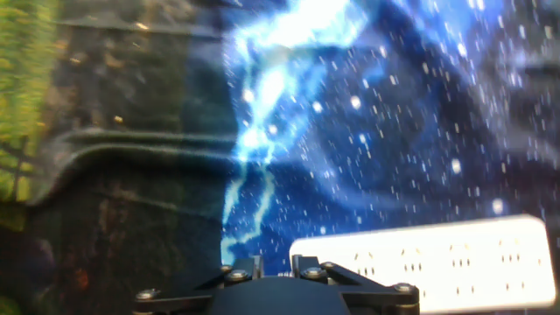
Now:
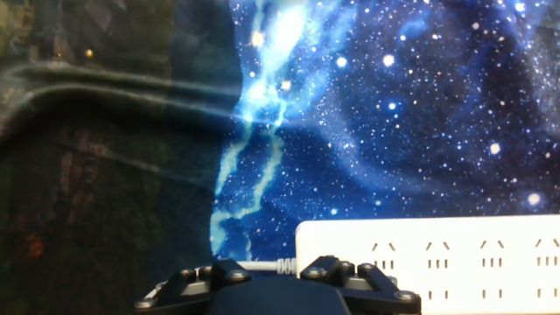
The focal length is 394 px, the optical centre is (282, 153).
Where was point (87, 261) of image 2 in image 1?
[123, 288]
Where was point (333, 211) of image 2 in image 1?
[322, 230]
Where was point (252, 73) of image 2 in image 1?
[246, 123]
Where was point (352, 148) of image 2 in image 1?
[332, 176]
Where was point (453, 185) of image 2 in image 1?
[423, 199]
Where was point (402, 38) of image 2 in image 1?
[365, 83]
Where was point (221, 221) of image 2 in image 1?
[230, 246]
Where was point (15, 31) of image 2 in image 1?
[61, 107]
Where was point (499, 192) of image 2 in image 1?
[466, 202]
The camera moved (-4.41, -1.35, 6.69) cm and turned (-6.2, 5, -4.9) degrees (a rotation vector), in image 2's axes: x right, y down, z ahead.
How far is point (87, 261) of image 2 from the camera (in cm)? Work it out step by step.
Same point in image 1: (123, 288)
Lens distortion: small
With the camera's turn undone = (123, 288) rotated by (6.2, -5, 4.9) degrees = (77, 231)
Parallax in y = 231 - 261 = -30 px
Pixels from centre = 231 - 153 = 78 px
Depth = (focal length * move down - pixels from centre * move ahead) / parallax = (394 * (-1.35) - 78 * 6.69) / (-30) = (-531.9 - 521.82) / (-30) = -1053.72 / (-30) = 35.1 cm
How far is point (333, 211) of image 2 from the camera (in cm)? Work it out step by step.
Same point in image 1: (322, 230)
Lens distortion: small
With the camera's turn undone = (322, 230) rotated by (6.2, -5, 4.9) degrees = (282, 188)
Parallax in x = 282 - 333 = -51 px
Pixels from centre = 282 - 282 = 0 px
Depth = (focal length * move right - pixels from centre * move ahead) / parallax = (394 * (-4.41) - 0 * 6.69) / (-51) = (-1737.54 - 0) / (-51) = -1737.54 / (-51) = 34.1 cm
